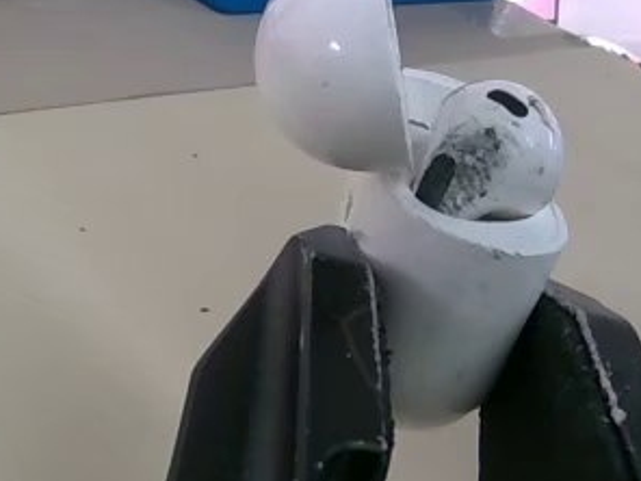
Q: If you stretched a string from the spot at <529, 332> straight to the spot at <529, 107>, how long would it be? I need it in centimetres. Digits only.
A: 2.1
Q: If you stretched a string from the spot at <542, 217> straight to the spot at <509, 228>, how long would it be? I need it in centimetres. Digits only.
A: 0.5
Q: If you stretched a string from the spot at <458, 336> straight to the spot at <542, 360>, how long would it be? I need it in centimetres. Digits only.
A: 0.8
